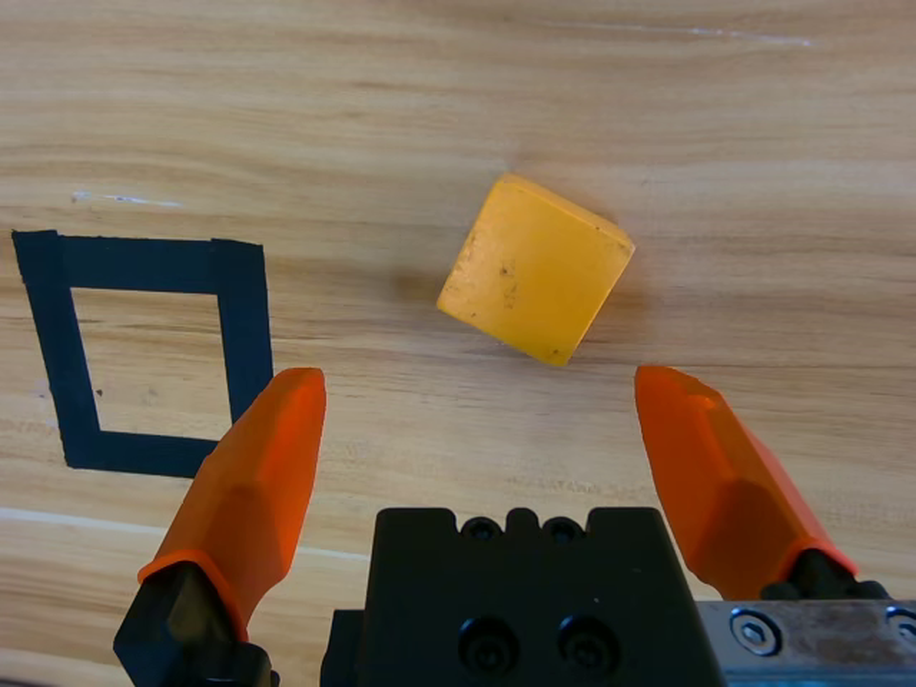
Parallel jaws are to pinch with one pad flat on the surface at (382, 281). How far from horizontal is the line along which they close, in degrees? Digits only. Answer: 90
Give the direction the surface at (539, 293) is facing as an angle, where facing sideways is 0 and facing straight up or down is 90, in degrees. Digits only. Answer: 90
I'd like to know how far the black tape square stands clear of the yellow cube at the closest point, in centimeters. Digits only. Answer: 7.6
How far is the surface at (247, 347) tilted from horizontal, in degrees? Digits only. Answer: 0
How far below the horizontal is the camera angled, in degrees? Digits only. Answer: 70
